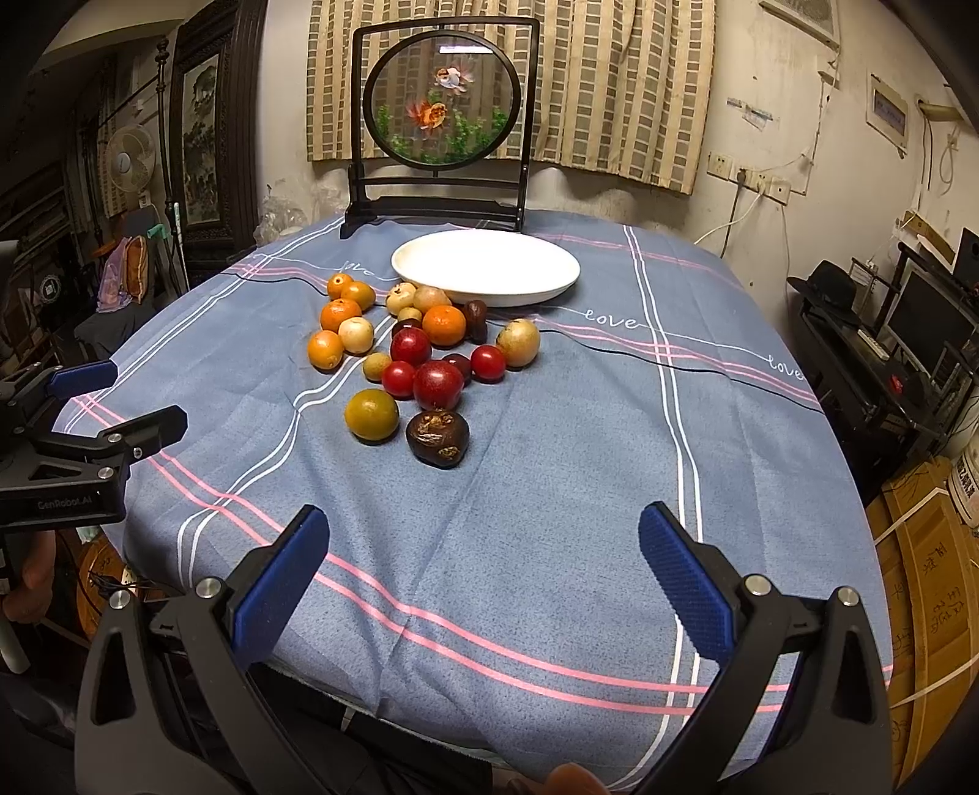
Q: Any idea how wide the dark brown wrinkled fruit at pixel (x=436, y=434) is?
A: Approximately 0.044 meters.
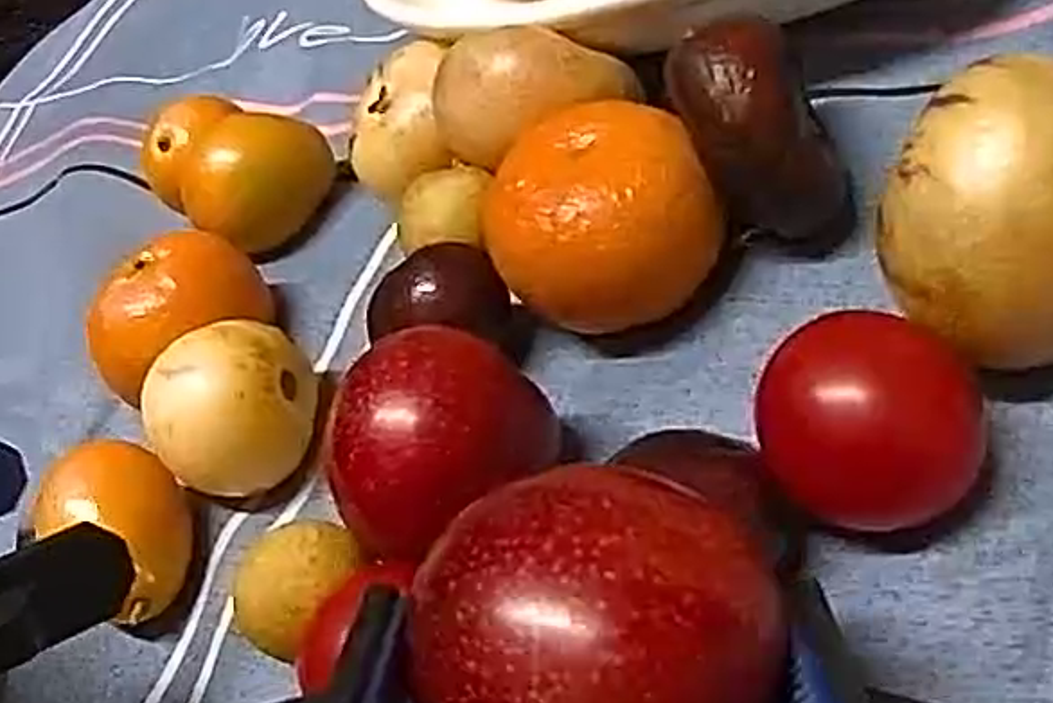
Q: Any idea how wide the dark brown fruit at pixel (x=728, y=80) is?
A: Approximately 0.021 meters.
